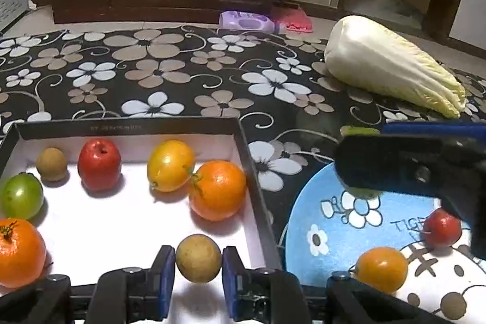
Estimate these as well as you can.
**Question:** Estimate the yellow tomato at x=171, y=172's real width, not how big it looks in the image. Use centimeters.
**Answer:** 3.2

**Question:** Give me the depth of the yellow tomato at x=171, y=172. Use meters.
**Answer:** 0.231

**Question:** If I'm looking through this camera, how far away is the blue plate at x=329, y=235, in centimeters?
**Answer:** 22.1

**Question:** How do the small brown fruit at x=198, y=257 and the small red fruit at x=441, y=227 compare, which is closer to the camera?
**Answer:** small brown fruit

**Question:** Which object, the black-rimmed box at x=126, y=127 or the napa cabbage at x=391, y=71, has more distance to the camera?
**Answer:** napa cabbage

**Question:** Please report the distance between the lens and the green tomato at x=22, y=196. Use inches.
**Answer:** 8.1

